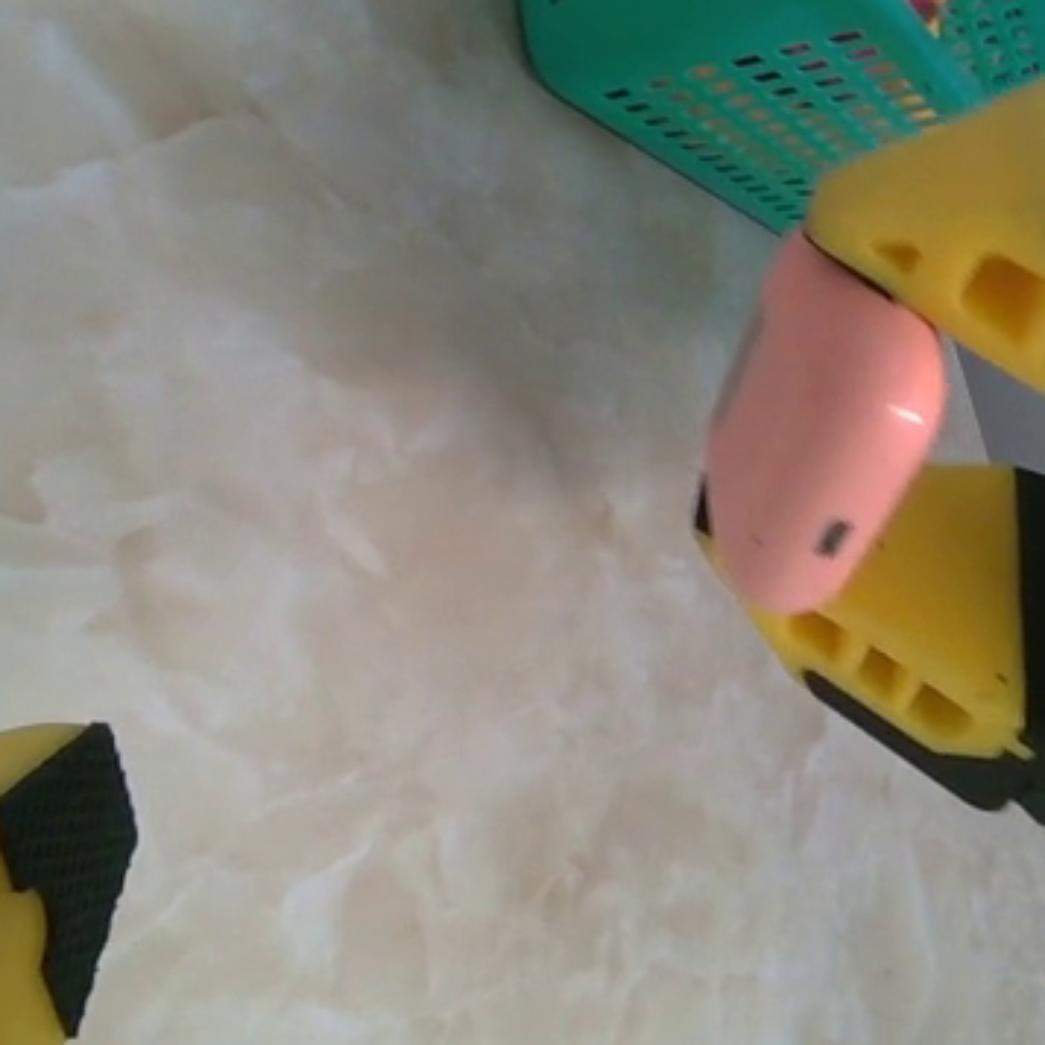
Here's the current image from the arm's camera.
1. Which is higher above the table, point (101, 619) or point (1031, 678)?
Point (1031, 678)
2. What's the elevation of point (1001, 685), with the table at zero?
101 mm
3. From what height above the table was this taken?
160 mm
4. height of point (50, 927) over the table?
73 mm
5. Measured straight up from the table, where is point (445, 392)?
0 mm
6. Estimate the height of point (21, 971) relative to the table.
75 mm
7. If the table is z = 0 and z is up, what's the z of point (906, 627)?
90 mm
